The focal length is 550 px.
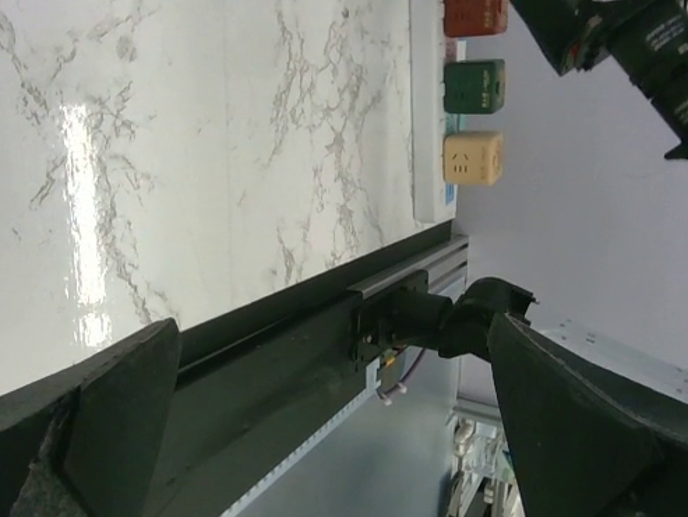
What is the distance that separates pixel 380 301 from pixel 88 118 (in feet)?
1.260

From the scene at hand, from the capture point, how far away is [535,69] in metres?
0.800

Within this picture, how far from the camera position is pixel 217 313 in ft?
1.245

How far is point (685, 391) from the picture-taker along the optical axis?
501mm

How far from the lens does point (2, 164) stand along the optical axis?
0.238 metres

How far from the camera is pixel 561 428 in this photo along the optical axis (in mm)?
101

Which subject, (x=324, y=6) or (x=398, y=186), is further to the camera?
(x=398, y=186)

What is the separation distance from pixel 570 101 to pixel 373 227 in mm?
410

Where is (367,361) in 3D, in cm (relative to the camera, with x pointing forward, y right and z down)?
(59.2, 2.5, 11.0)

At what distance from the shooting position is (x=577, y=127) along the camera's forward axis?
2.601 ft

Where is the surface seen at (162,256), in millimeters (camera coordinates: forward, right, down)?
(329, -110, -1)

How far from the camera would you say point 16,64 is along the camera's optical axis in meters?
0.237

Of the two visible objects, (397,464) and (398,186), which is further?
(397,464)

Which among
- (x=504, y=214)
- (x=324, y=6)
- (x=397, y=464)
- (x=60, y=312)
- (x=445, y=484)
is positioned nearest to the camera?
(x=60, y=312)

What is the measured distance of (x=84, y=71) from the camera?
0.267 m

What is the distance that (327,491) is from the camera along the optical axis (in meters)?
0.558

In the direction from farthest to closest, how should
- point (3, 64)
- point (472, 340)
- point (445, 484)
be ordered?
point (445, 484)
point (472, 340)
point (3, 64)

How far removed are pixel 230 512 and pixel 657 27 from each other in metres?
0.485

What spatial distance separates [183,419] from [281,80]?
25.1 centimetres

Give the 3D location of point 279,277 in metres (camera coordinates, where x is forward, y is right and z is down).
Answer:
(0.440, -0.052, 0.015)

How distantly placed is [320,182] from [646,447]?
0.418 m

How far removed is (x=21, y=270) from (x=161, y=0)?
16.5 cm

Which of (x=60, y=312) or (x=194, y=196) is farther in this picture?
(x=194, y=196)
